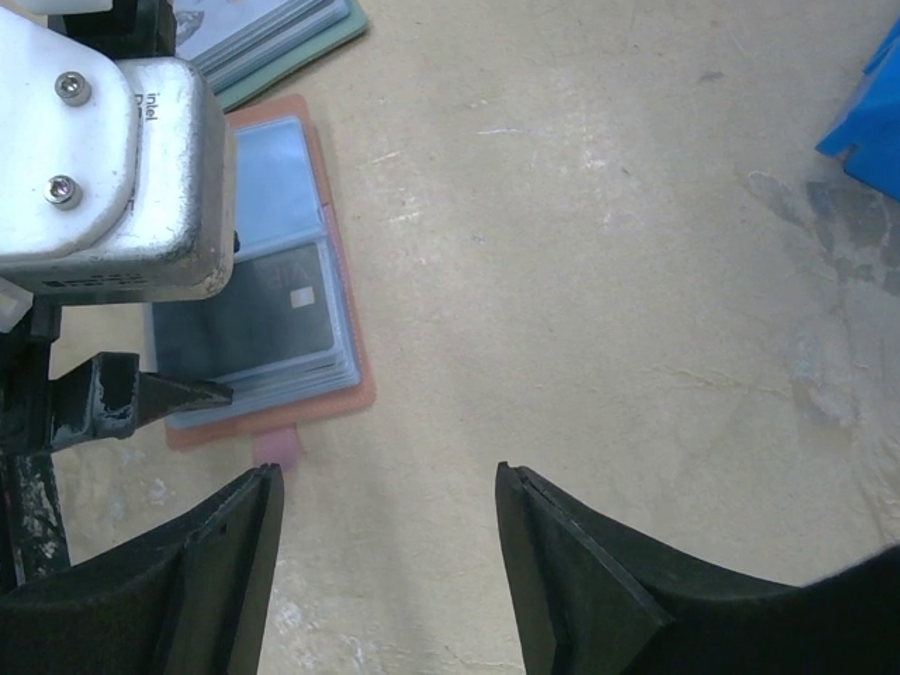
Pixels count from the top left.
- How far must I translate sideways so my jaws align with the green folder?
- Left: 2.3cm.
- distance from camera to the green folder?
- About 31.6cm.
